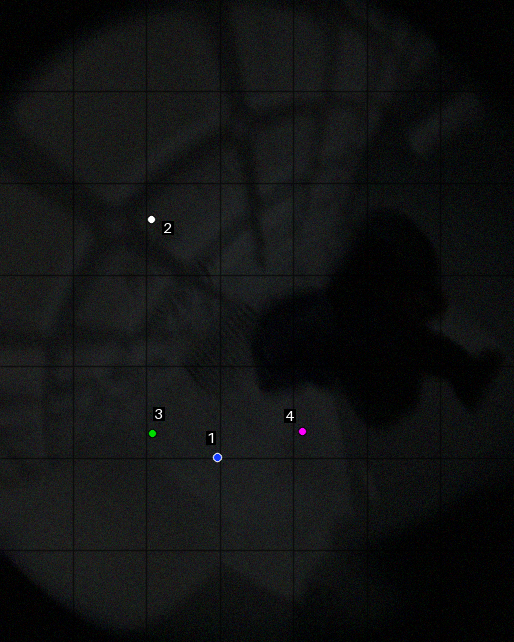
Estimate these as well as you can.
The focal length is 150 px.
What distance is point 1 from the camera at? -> Point 1 has a depth from the camera of 11.8 cm.
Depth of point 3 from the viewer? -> Seen from the camera, point 3 lies at a depth of 12.6 cm.
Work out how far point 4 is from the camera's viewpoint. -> The range from the camera to point 4 is 11.2 cm.
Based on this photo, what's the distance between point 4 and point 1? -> Straight-line distance, point 4 to point 1: 8.9 cm.
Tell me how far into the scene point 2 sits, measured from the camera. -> By my estimate, point 2 is 12.8 cm from the camera.
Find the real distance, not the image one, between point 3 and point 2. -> The straight-line distance between point 3 and point 2 is 23.8 cm.
